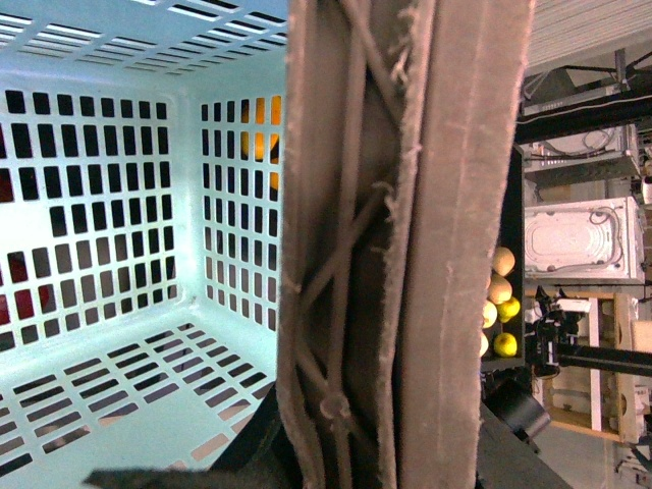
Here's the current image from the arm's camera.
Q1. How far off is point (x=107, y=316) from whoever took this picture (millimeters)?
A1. 335

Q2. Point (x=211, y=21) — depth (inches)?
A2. 7.3

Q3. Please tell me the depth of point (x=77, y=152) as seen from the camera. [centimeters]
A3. 28.3

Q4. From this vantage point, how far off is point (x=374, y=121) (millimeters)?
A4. 70

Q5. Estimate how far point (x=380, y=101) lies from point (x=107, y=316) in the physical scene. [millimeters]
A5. 336

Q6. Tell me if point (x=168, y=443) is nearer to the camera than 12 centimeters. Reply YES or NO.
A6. NO

